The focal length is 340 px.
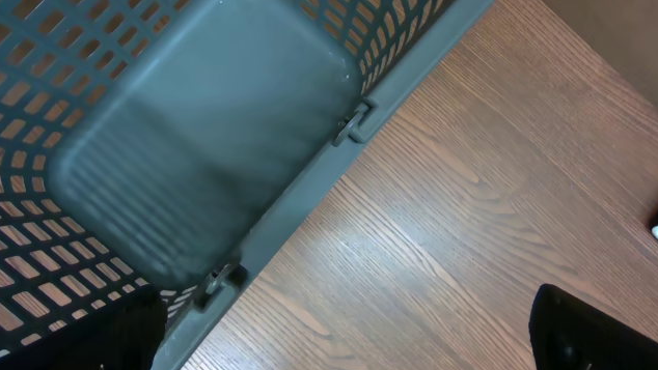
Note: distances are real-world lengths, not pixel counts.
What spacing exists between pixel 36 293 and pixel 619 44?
0.722m

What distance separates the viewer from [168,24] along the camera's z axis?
421mm

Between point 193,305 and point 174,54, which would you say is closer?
point 193,305

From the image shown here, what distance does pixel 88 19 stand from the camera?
1.060 feet

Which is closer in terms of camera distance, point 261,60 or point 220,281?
point 220,281

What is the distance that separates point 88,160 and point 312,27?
0.334 metres

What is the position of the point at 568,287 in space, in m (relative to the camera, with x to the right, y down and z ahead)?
(0.332, 0.143, 0.460)

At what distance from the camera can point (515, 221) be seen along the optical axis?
1.512ft

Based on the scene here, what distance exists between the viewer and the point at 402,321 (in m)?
0.443

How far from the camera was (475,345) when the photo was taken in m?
0.447

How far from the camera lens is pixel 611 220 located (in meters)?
0.470

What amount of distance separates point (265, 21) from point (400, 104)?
0.343 meters

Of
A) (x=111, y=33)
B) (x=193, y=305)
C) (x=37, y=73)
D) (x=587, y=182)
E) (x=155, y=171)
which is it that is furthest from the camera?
(x=587, y=182)

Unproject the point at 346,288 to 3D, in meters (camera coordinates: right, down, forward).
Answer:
(0.022, 0.136, 0.441)

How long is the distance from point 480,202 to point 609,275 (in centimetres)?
21.4

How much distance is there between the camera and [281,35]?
447 millimetres

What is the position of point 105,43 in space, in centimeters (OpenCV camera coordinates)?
(-24.1, -15.3, 36.1)

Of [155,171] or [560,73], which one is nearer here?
[155,171]

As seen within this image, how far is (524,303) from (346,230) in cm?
36.4

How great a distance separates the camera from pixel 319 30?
0.446 metres

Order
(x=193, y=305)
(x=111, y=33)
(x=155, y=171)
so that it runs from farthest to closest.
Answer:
(x=155, y=171), (x=111, y=33), (x=193, y=305)

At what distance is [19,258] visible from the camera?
0.314m

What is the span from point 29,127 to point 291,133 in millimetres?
277
